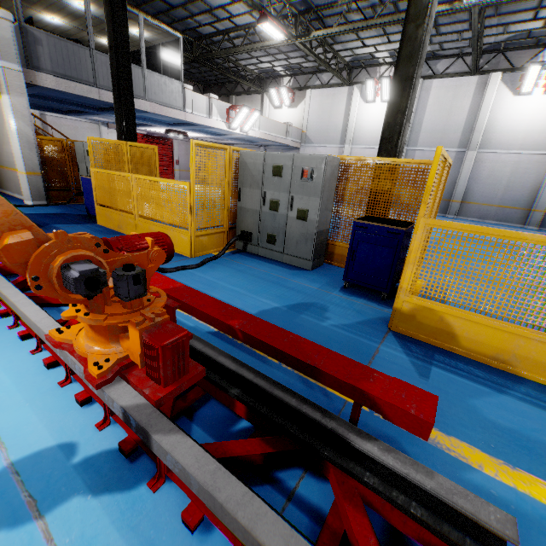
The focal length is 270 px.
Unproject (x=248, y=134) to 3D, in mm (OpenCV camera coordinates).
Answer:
(-1560, -8895, 17516)

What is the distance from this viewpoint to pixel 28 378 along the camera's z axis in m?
2.35

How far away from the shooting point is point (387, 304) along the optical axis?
4418 millimetres

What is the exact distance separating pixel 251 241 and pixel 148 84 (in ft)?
34.5

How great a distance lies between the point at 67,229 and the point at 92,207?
1.41m

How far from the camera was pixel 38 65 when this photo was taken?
893 cm

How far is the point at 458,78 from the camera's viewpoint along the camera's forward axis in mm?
16219

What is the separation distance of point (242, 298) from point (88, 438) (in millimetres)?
2523

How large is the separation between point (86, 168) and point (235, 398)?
11.2 m

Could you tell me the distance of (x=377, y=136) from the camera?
19.4 m

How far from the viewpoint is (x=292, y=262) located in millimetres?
5828

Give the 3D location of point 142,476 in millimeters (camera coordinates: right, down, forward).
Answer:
(-818, 1272, 1706)

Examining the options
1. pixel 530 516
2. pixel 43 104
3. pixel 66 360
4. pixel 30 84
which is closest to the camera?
pixel 530 516

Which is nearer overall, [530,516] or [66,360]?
[530,516]

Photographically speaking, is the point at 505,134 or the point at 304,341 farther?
the point at 505,134

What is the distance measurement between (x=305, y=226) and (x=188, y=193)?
2.38 m

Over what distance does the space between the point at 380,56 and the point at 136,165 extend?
17696 mm

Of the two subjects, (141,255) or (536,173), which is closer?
(141,255)

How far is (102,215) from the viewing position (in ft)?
24.6

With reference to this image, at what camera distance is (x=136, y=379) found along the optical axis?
1.93 m

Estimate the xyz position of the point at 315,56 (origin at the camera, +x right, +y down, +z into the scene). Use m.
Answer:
(2.37, -12.16, 15.34)

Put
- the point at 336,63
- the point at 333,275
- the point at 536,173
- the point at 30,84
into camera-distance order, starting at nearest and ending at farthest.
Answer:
the point at 333,275 < the point at 30,84 < the point at 536,173 < the point at 336,63

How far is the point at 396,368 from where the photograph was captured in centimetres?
292
